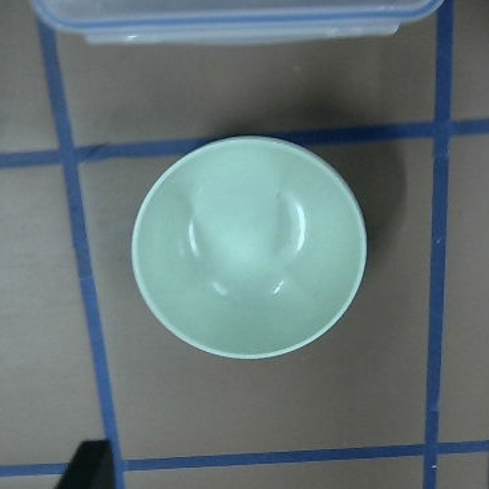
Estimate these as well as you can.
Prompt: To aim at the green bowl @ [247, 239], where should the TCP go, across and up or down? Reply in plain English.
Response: Centering the claw on the green bowl means moving it 1.6 cm left and 2.2 cm up.

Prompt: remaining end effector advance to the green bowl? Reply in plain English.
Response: The along-axis distance from the fingertips to the green bowl works out to 25.3 cm.

